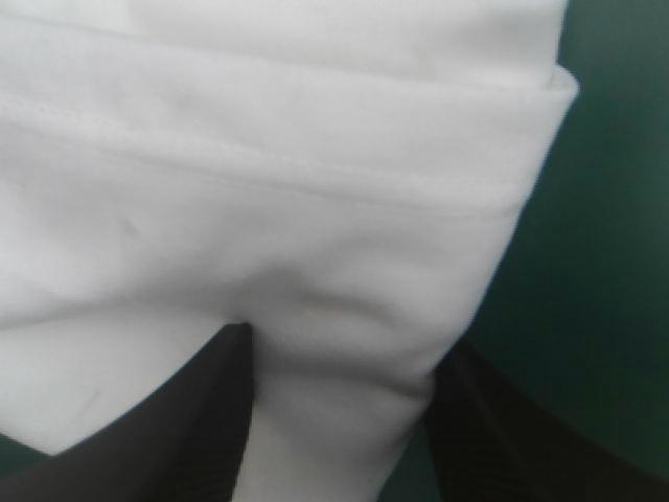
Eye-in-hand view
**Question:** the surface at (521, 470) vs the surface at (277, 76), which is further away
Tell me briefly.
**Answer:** The surface at (277, 76) is more distant.

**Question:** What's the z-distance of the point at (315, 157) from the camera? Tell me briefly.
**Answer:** Maybe 0.117 meters.

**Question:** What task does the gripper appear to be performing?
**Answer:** Grasping or handling white fabric.

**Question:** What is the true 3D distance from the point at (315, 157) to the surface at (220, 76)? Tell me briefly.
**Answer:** 0.030 meters or so.

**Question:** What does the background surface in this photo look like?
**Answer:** The background is a plain, dark green surface.

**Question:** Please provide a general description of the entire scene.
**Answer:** A piece of white fabric with a stitched seam or hem fills much of the view against a dark green background. Two dark gripper fingers extend from the bottom of the image, with part of the fabric between them. The image is somewhat blurry.

